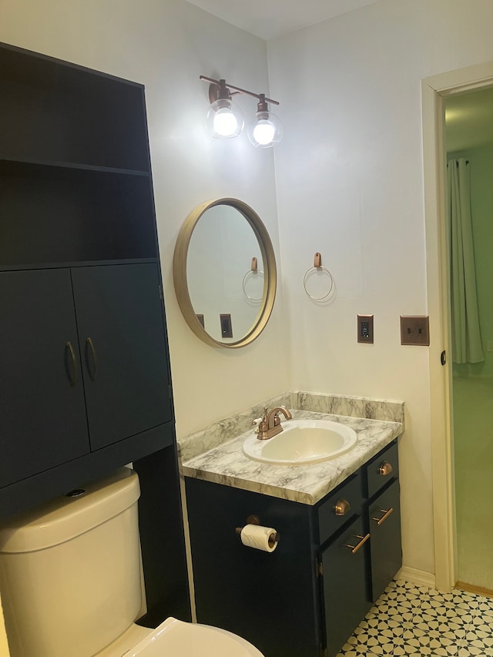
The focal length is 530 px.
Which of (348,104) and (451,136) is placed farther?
(451,136)

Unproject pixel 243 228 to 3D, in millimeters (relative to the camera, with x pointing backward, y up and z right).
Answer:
(-2234, 426, -15)

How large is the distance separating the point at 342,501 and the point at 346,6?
6.29 ft

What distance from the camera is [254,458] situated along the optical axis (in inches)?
74.9

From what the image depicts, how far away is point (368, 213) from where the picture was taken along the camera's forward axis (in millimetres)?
2234

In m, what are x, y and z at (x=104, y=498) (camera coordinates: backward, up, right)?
(-1.48, -0.48, -0.40)

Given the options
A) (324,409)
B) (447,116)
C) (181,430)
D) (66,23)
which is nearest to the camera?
(66,23)

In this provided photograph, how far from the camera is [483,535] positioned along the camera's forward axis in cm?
261

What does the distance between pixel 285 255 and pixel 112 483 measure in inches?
53.4

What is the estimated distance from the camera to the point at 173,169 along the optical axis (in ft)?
6.32

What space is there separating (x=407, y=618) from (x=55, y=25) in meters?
2.42

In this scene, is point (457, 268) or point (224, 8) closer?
point (224, 8)

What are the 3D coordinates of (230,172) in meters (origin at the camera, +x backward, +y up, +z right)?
(-2.20, 0.65, -0.07)

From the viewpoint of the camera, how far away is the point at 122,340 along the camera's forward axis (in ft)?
4.87

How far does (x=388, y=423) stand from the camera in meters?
2.24

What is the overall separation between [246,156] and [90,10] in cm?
84

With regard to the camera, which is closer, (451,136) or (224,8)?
(224,8)

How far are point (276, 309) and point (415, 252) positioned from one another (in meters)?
0.68

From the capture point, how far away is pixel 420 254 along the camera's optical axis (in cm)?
214

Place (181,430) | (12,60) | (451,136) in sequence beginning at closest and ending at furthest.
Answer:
(12,60), (181,430), (451,136)

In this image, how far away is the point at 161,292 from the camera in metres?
1.61

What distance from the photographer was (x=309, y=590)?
167 cm

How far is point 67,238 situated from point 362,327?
1304 mm
